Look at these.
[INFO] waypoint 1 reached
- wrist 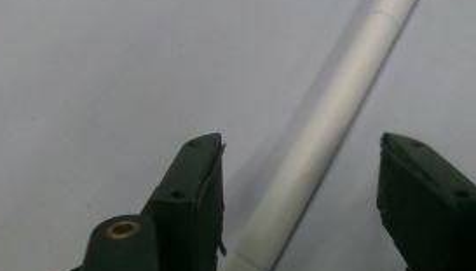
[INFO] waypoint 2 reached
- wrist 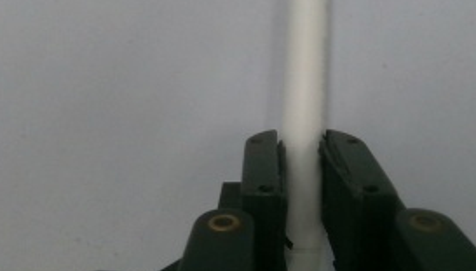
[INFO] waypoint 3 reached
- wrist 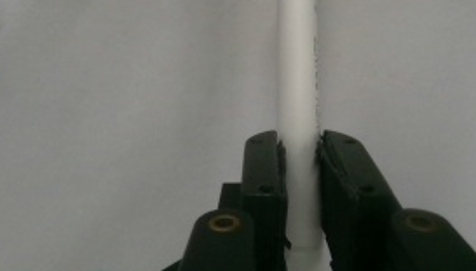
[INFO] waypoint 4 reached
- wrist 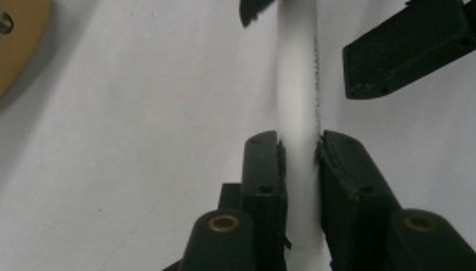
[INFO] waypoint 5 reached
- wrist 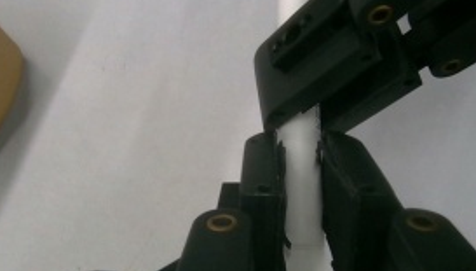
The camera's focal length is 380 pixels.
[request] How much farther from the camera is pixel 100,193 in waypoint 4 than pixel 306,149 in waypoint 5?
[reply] 6.4 centimeters
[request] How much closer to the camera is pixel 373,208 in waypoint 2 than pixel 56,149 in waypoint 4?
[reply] 9.0 centimeters
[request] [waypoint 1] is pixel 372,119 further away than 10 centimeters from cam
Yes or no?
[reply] yes
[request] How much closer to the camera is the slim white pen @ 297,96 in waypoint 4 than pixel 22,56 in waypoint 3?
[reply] 7.4 centimeters
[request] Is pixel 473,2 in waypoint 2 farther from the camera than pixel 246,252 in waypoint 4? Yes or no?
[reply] yes
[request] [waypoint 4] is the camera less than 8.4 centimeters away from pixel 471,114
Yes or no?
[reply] no
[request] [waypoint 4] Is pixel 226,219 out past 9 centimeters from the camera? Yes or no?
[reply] no
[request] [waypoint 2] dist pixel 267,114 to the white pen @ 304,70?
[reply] 1.8 centimeters
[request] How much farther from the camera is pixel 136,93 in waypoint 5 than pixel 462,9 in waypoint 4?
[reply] 6.6 centimeters
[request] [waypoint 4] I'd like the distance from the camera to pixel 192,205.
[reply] 15.8 centimeters
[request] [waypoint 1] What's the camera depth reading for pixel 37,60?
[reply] 15.1 centimeters
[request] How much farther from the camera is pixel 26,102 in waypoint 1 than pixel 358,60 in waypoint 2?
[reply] 2.9 centimeters
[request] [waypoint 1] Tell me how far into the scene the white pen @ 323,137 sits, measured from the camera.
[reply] 11.7 centimeters
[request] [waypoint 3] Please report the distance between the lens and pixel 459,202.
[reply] 14.9 centimeters
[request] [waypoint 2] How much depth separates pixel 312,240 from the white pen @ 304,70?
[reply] 2.6 centimeters
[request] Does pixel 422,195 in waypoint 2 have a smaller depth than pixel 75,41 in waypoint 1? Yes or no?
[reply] yes
